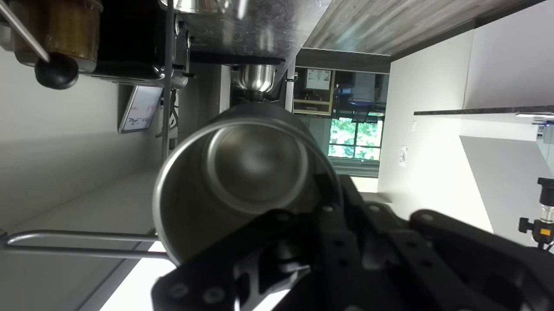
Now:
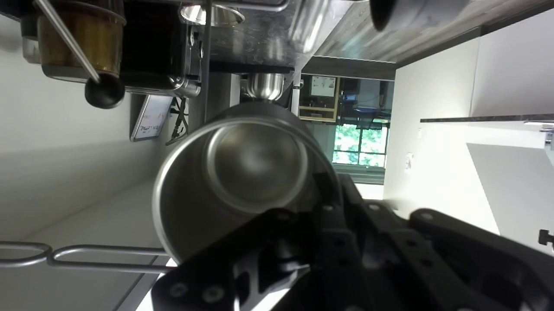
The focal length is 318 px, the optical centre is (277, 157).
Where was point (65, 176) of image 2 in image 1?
[48, 167]
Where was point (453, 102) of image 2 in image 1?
[446, 95]
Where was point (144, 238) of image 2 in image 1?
[133, 227]
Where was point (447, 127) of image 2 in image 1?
[441, 120]
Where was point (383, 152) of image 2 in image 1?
[378, 145]
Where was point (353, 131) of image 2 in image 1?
[349, 125]
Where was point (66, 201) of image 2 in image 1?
[50, 193]
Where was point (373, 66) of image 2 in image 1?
[368, 59]
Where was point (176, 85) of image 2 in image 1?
[161, 75]
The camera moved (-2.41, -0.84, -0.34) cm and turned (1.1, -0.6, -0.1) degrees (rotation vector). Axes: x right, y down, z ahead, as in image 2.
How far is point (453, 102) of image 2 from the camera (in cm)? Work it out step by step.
Match in image 1: (446, 95)
Lens distortion: small
With the camera's turn undone = (446, 95) rotated by (-1.1, 0.6, 0.1) degrees = (450, 101)
Parallax in x = 450 - 453 = -3 px, too small to triangulate
Estimated depth: about 315.6 cm
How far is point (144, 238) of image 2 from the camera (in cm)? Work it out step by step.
Match in image 1: (133, 227)
Lens distortion: small
With the camera's turn undone = (133, 227) rotated by (-1.1, 0.6, 0.1) degrees = (136, 233)
Parallax in x = 136 - 144 = -8 px, too small to triangulate
Estimated depth: about 71.3 cm
